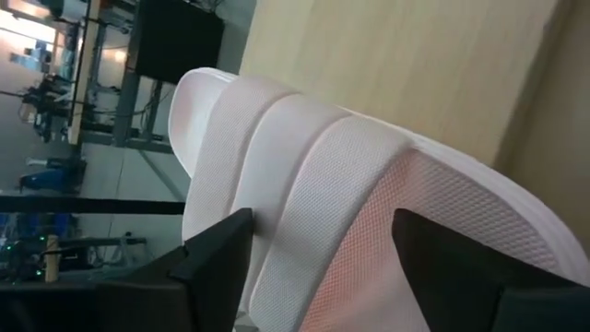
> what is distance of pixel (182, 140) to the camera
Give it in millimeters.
204 mm
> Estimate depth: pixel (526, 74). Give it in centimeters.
10.0 cm
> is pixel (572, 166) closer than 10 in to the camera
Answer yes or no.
yes
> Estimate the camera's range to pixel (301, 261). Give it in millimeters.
100 mm
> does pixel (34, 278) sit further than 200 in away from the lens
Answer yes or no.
no
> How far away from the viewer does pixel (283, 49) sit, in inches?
8.1 in
